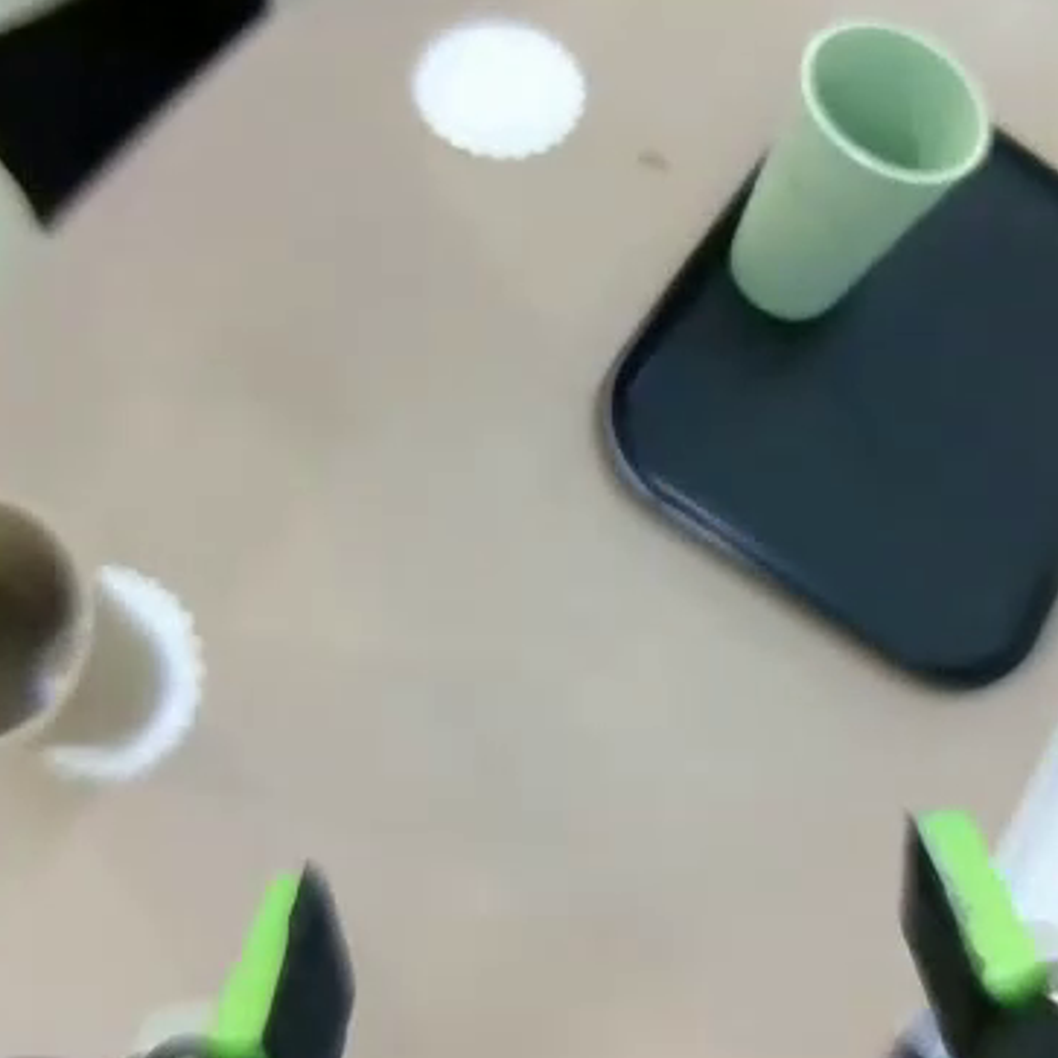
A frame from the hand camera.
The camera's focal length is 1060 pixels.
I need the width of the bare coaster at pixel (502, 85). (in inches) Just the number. 4.1
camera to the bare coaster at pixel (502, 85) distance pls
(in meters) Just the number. 0.589
